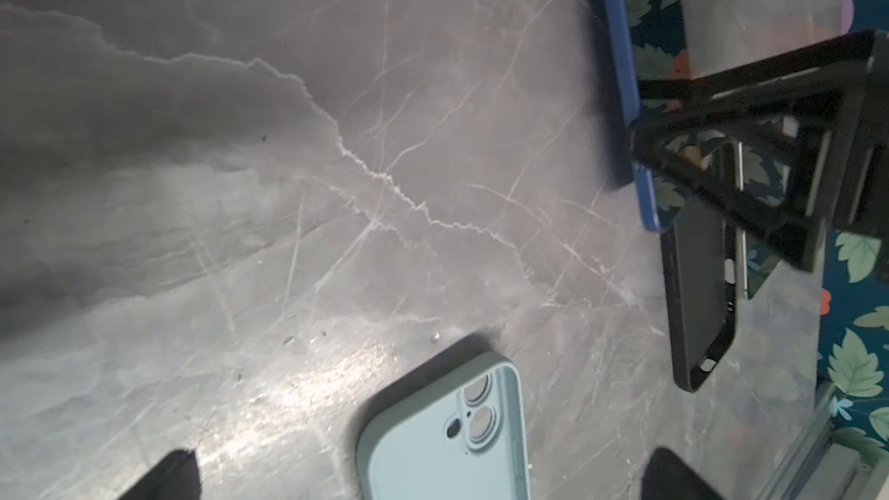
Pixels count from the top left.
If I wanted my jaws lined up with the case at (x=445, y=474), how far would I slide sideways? right: 1.1 cm
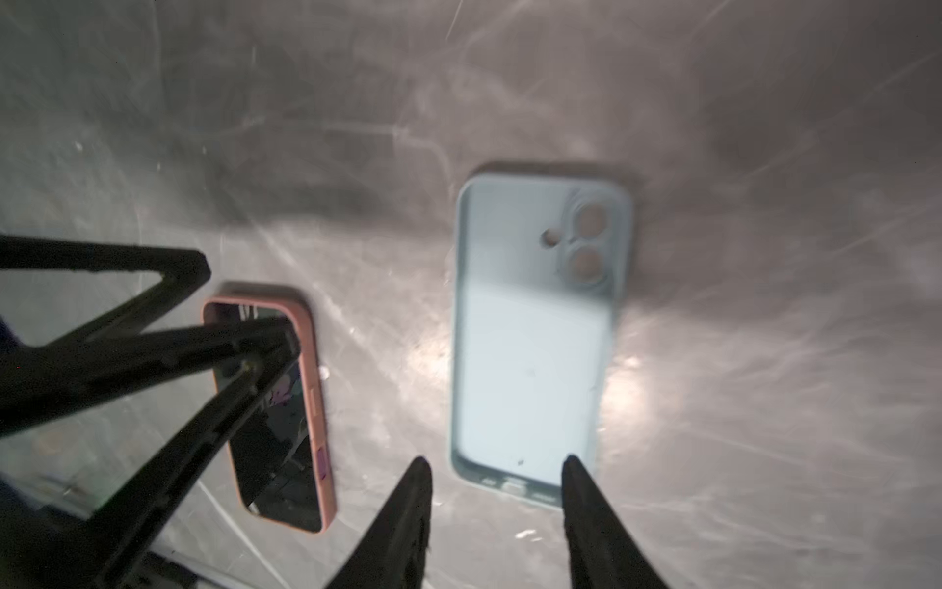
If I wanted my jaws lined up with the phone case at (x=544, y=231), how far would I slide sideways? right: 2.6 cm
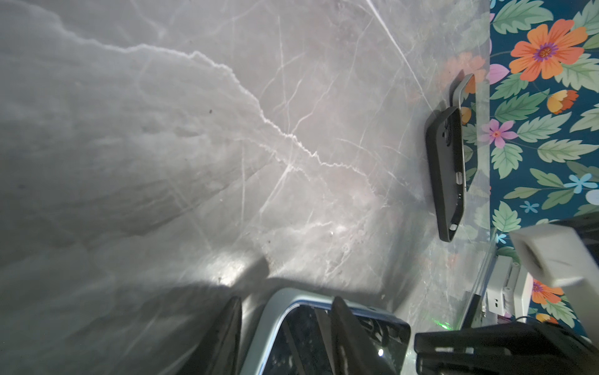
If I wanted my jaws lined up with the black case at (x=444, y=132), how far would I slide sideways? right: 18.2 cm
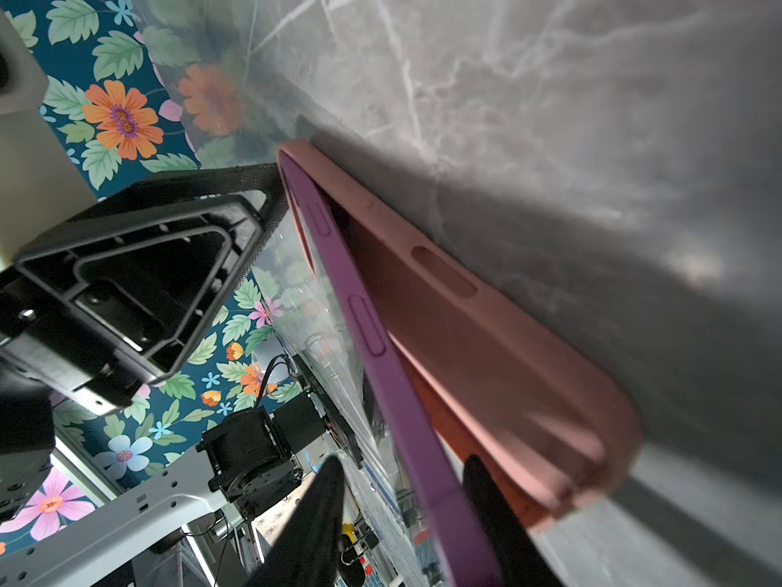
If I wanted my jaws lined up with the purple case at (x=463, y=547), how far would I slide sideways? right: 1.1 cm
